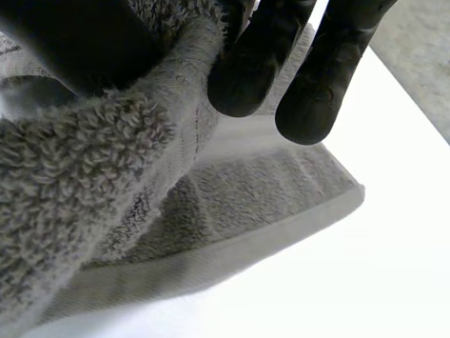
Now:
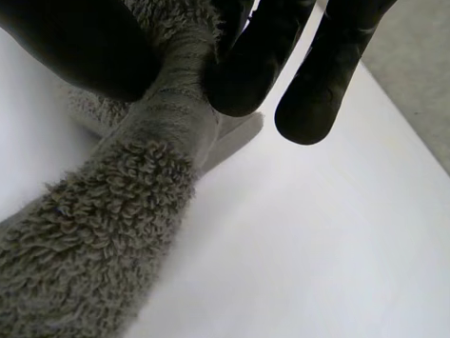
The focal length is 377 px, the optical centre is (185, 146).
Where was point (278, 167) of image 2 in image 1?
[378, 241]
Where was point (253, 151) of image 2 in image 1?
[351, 222]
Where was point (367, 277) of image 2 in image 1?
out of view
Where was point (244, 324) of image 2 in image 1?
out of view
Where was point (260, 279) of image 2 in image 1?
out of view
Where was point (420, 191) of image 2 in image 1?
out of view
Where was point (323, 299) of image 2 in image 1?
out of view
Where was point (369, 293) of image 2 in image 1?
out of view
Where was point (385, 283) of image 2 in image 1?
out of view
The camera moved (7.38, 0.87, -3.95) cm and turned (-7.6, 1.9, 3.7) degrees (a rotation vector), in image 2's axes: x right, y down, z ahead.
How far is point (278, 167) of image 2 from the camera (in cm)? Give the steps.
Same point in image 1: (378, 241)
Lens distortion: small
Without the rotation = (378, 241) rotated by (7.6, -1.9, -3.7) degrees = (362, 177)
Disparity in x = 362 − 278 = 84 px
Pixels from centre = 362 − 185 = 177 px
Depth = (focal length × move right − pixels from centre × move ahead) / disparity = (377 × 7.38 − 177 × (-3.95)) / 84 = (2782.26 − (-699.15)) / 84 = 3481.41 / 84 = 41.4 cm
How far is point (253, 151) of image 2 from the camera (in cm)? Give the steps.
Same point in image 1: (351, 222)
Lens distortion: small
Without the rotation = (351, 222) rotated by (7.6, -1.9, -3.7) degrees = (337, 160)
Disparity in x = 337 − 253 = 84 px
Pixels from centre = 337 − 185 = 152 px
Depth = (focal length × move right − pixels from centre × move ahead) / disparity = (377 × 7.38 − 152 × (-3.95)) / 84 = (2782.26 − (-600.4)) / 84 = 3382.66 / 84 = 40.3 cm
